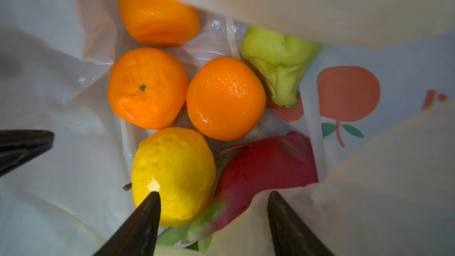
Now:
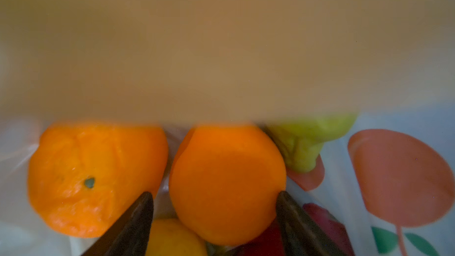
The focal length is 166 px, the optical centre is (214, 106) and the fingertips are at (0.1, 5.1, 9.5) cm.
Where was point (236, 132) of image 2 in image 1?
[230, 65]
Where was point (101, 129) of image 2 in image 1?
[152, 59]
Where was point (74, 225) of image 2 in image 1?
[130, 111]
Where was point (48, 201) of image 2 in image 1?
[118, 93]
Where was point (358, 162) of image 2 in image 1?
[321, 86]
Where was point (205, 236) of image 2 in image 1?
[207, 132]
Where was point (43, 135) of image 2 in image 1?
[120, 58]
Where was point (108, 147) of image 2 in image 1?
[155, 69]
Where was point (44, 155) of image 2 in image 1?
[120, 67]
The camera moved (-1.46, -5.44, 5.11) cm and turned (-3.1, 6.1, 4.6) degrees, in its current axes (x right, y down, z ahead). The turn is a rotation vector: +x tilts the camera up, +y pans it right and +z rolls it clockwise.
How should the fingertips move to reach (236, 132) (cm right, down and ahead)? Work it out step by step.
Match in image 1: (230, 65)
Lens distortion: small, but non-square pixels can throw off triangulation
Estimated depth ≈ 9.5 cm
Right of the camera = (x - centre x) · depth / focal length = (236 - 214) · 9.5 / 166 = 1.3 cm
Down from the camera = (y - centre y) · depth / focal length = (132 - 106) · 9.5 / 166 = 1.5 cm
From the fingertips = (right, down, depth) - fingertips = (1.3, 1.5, 9.5) - (0.1, 5.1, 9.5) = (1.2, -3.6, 0.0) cm
If I closed now, would that point be between the fingertips? no
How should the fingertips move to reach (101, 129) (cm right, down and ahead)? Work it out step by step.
Match in image 1: (152, 59)
Lens distortion: small, but non-square pixels can throw off triangulation
Estimated depth ≈ 9.0 cm
Right of the camera = (x - centre x) · depth / focal length = (101 - 214) · 9.0 / 166 = -6.1 cm
Down from the camera = (y - centre y) · depth / focal length = (129 - 106) · 9.0 / 166 = 1.2 cm
From the fingertips = (right, down, depth) - fingertips = (-6.1, 1.2, 9.0) - (0.1, 5.1, 9.5) = (-6.2, -3.9, -0.5) cm
If I closed now, would that point be between the fingertips? no
